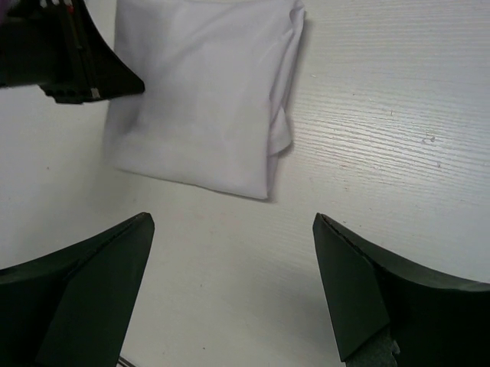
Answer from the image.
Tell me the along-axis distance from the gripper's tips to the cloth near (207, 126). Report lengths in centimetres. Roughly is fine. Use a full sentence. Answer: Along the tool axis, the cloth near (207, 126) sits beyond the tool tip by 19cm.
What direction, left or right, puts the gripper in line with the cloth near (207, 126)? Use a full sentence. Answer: Relative to the gripper, the cloth near (207, 126) is on the left.
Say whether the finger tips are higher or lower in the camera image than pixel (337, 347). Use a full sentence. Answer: The finger tips are higher in the camera image.
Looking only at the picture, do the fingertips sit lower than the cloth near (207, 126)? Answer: Yes.
